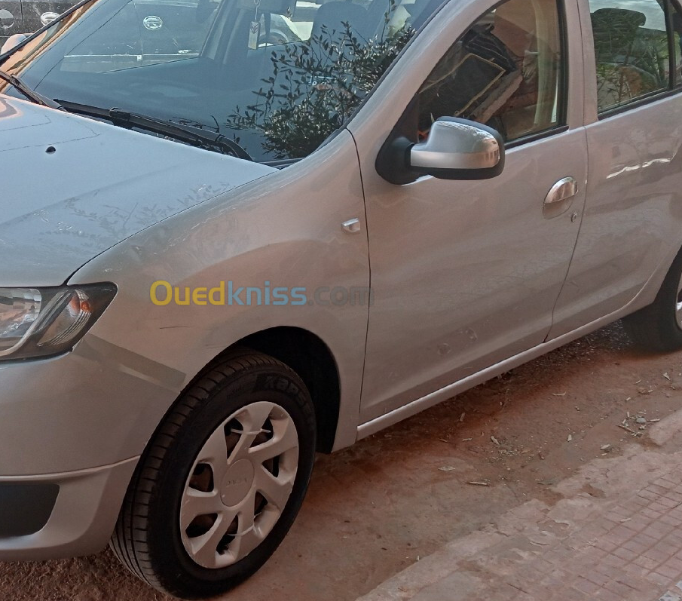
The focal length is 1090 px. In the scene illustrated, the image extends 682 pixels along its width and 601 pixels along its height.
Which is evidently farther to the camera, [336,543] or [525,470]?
[525,470]

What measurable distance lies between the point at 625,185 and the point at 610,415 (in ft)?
3.40

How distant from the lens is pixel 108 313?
2.56 meters

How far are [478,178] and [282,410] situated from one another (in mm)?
883

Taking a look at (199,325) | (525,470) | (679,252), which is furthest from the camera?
(679,252)

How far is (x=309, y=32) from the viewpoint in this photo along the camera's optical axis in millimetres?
3602

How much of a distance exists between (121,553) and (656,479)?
214 centimetres

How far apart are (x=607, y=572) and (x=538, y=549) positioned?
0.22 metres

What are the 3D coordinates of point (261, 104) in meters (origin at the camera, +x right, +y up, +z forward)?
(-0.25, 0.61, 3.38)

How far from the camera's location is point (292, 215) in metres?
2.98

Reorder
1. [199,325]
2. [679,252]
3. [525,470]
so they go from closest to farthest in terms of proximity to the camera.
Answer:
1. [199,325]
2. [525,470]
3. [679,252]

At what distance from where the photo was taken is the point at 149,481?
2.75 metres

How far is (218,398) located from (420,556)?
1.06 meters

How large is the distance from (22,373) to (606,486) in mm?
2351

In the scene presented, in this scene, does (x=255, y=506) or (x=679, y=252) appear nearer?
(x=255, y=506)

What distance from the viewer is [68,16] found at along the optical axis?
4.26m

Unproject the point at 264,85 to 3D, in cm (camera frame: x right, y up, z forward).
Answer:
(-24, 68, 346)

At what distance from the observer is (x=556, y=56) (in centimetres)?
396

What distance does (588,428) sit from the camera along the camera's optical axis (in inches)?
181

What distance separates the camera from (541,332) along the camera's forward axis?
4187 mm

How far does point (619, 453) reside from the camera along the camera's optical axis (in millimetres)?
4376

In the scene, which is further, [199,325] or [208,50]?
[208,50]

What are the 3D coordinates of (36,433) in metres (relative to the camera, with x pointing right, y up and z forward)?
(-0.71, -0.31, 2.50)
